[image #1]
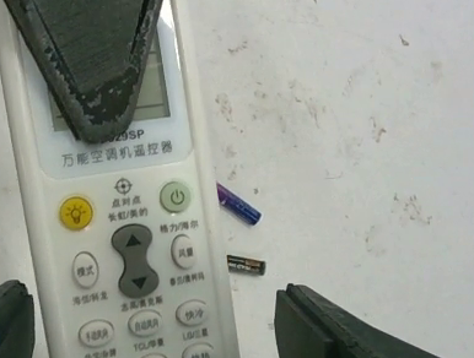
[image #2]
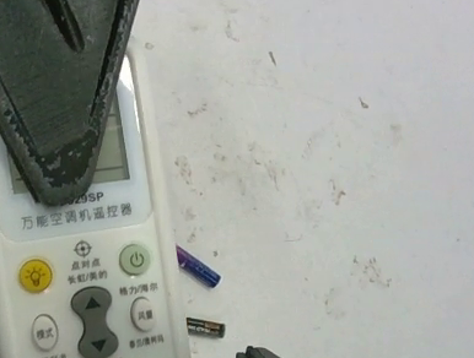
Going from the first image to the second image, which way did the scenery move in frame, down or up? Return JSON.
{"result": "down"}
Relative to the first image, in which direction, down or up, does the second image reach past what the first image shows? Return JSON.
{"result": "up"}
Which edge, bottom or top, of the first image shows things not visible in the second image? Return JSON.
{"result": "bottom"}
